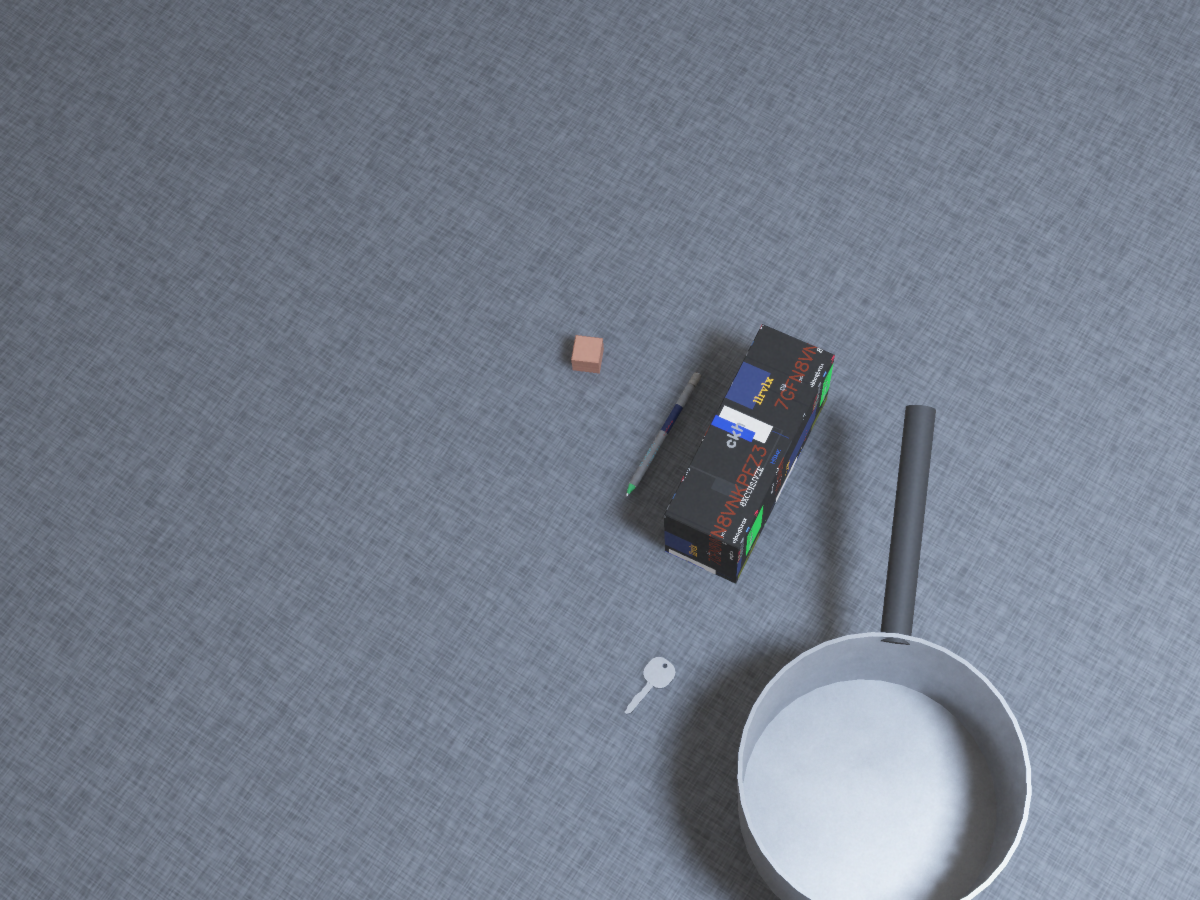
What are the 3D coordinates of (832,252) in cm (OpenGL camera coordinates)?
(19.5, 16.6, -150.5)

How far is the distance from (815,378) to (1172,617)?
331mm

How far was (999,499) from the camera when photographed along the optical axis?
1.42 meters

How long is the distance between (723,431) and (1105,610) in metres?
0.33

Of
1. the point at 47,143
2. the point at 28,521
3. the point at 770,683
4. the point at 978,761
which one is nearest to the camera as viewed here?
the point at 770,683

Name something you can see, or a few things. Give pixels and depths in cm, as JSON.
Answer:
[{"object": "block", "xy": [587, 354], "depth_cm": 145.6}, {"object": "pot", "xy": [884, 749], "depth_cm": 134.5}]

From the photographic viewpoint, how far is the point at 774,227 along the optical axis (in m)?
1.52

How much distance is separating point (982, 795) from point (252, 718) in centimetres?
55.6

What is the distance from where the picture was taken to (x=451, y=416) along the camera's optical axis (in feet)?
4.81

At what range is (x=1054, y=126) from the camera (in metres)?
1.54

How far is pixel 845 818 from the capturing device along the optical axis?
1.33 m

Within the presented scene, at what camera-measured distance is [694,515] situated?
1.33 metres

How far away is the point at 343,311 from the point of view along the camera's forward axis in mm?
1506

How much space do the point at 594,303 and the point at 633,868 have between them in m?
0.47

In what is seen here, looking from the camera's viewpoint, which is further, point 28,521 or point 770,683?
point 28,521

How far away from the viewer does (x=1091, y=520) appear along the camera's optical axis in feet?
4.62

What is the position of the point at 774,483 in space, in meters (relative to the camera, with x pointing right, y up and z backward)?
(0.132, -0.025, -1.359)

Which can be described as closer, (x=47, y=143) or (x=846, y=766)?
(x=846, y=766)
